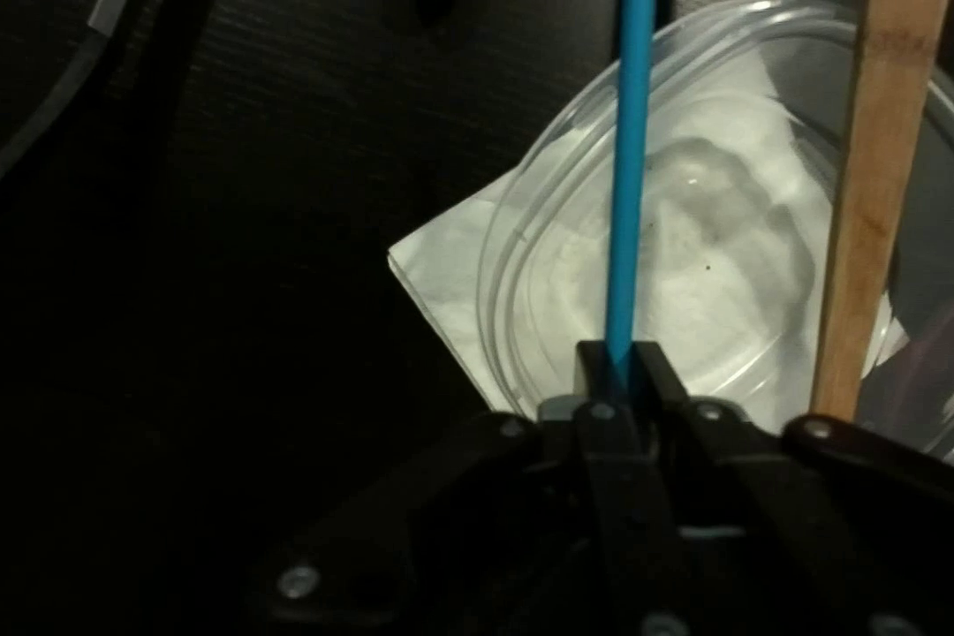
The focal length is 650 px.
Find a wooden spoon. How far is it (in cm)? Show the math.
Location: (898, 36)
Opposite edges: (837, 197), (900, 211)
Apparent size = √((900 - 837)² + (211 - 197)²) = 65 px
Physical size ≈ 1.8 cm
Depth = focal length × physical size / apparent size = 650 × 1.8 / 65 = 18.0 cm
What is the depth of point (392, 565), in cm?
8.9
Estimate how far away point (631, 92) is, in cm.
14.3
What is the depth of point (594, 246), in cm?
27.5
